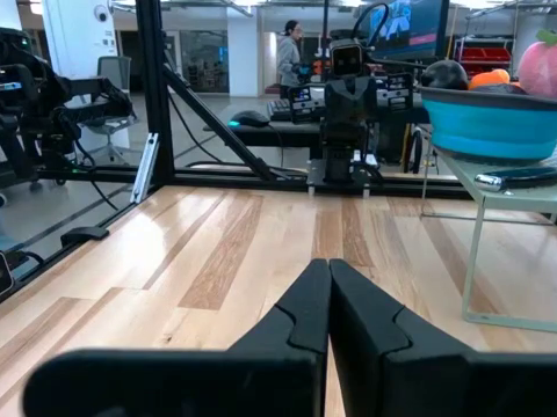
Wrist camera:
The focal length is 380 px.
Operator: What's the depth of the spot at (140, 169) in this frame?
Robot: 28.3 inches
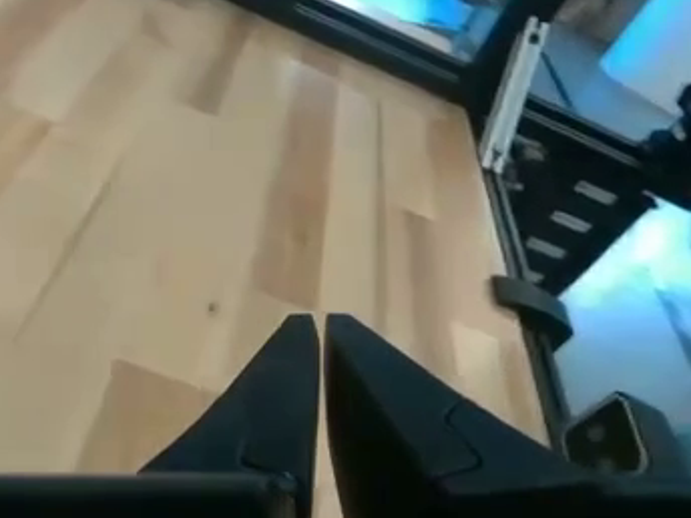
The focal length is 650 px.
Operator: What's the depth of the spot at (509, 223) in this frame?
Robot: 21.7 inches
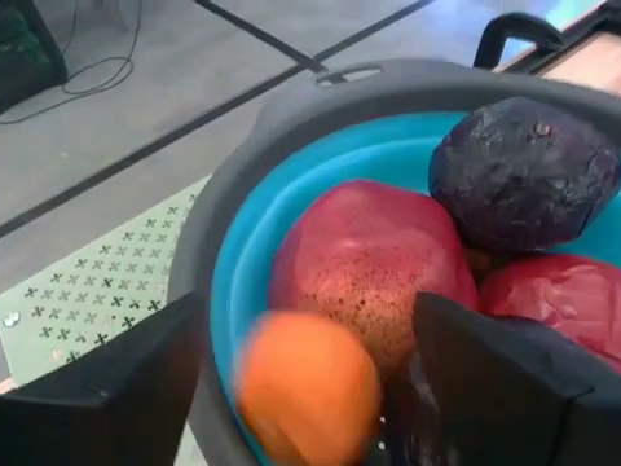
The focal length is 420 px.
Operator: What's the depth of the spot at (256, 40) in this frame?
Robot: 100.4 inches
